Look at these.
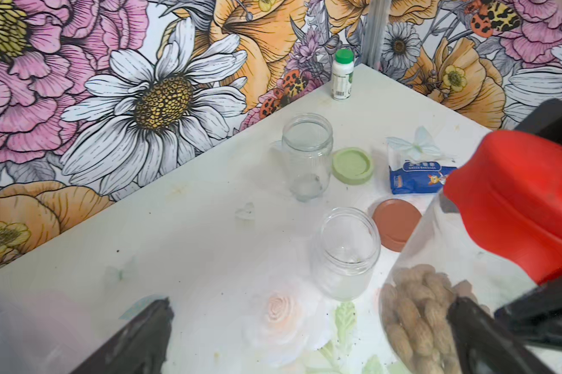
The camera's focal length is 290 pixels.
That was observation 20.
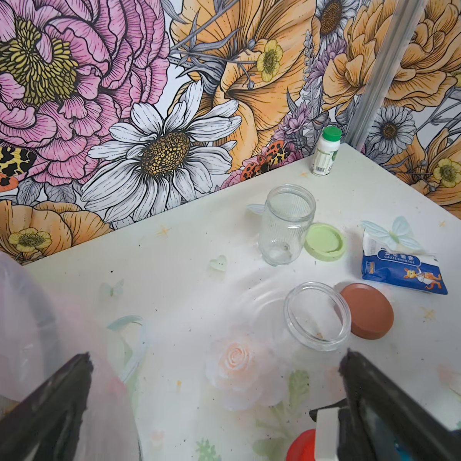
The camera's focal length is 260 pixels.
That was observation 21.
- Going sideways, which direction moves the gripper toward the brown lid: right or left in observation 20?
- Right.
